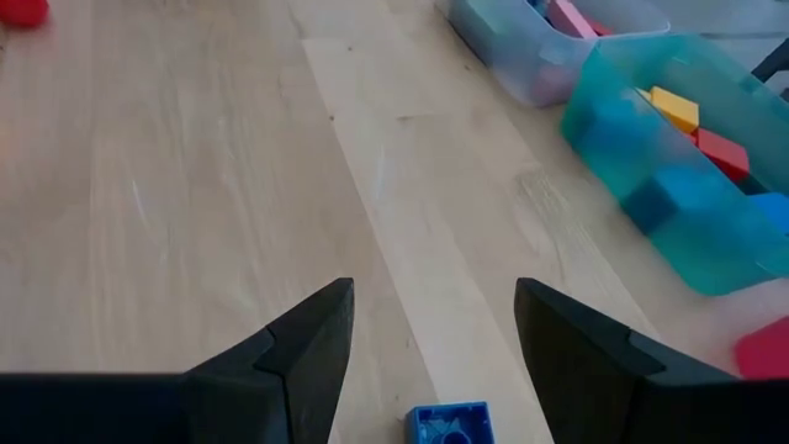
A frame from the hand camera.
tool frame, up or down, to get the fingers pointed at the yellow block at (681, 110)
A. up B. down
A.
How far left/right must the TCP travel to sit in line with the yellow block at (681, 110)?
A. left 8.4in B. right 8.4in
B.
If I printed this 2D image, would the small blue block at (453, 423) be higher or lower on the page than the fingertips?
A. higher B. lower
B.
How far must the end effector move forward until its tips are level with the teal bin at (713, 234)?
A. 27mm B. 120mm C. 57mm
B.
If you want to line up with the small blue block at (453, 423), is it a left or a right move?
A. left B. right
B.
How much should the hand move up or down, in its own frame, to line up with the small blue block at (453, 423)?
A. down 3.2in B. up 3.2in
A.
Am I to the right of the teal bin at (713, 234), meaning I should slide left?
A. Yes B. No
B.
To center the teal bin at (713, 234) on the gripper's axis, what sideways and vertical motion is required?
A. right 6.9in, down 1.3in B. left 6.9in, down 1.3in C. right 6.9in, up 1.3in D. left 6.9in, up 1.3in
A.
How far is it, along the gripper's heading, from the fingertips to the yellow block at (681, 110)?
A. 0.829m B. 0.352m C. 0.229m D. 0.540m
C.
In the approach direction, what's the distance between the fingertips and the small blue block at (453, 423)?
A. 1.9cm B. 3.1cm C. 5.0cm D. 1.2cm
B.
